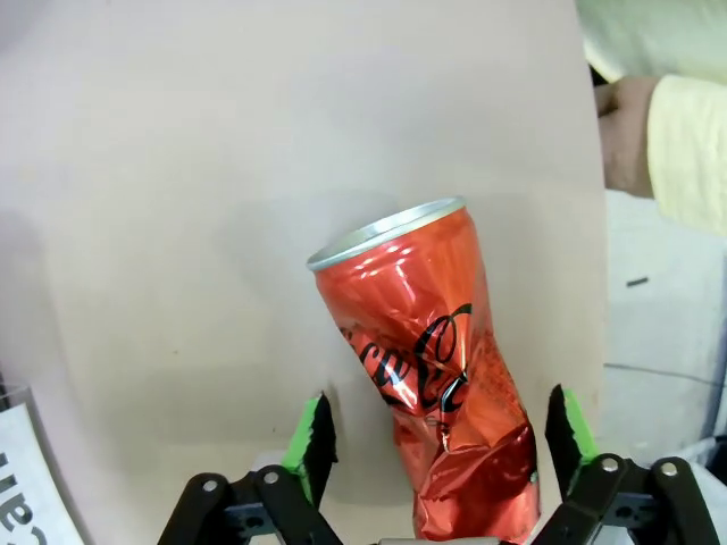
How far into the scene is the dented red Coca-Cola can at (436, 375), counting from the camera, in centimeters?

About 10.9cm

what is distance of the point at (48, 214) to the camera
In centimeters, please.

About 14.8cm

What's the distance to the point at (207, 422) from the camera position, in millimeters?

About 161mm

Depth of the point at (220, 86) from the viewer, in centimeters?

About 13.8cm

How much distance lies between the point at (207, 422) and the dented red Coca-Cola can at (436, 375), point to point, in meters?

About 0.105m

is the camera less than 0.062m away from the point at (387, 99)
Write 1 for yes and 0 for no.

0

